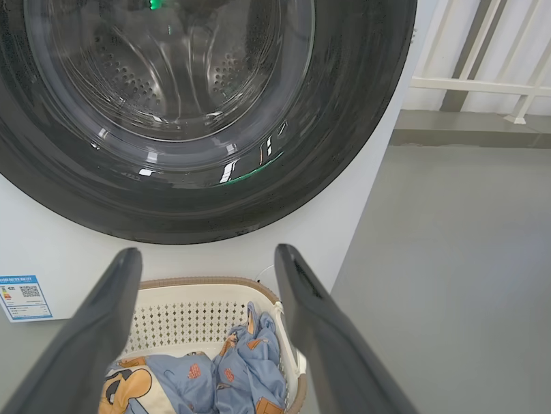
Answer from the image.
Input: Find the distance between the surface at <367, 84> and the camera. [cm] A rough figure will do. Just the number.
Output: 37
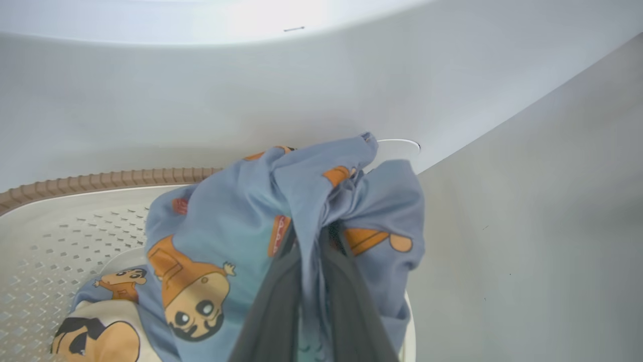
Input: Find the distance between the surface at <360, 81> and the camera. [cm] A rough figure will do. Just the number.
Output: 15
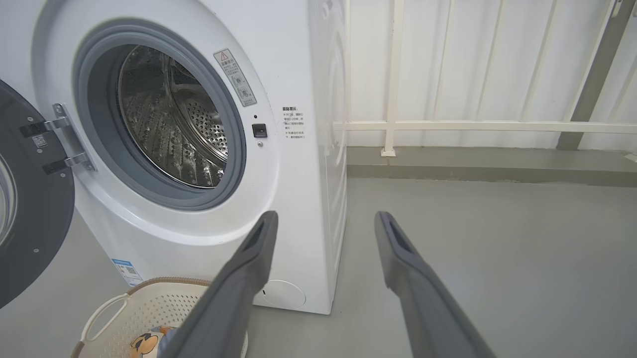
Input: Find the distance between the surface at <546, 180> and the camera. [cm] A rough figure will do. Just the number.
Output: 99
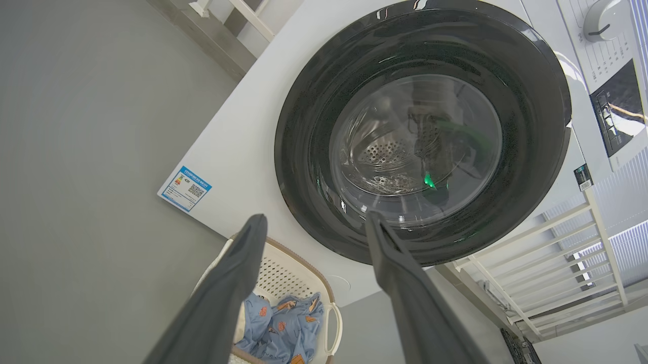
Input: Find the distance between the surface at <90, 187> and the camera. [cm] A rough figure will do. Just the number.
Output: 44
